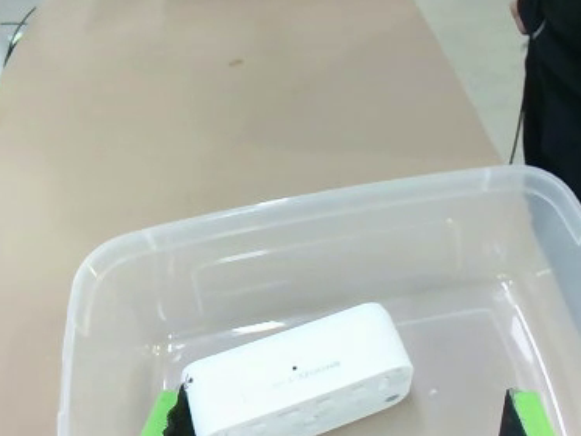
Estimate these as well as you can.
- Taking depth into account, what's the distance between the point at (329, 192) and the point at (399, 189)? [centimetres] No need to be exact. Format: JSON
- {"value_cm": 5}
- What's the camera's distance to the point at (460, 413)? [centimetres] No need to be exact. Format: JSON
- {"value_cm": 35}
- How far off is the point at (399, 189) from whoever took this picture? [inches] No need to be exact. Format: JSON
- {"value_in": 14}
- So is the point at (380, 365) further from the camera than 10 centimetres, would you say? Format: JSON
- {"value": true}
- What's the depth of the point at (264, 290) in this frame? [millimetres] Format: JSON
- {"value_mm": 404}
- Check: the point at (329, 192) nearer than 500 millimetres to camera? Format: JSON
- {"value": true}
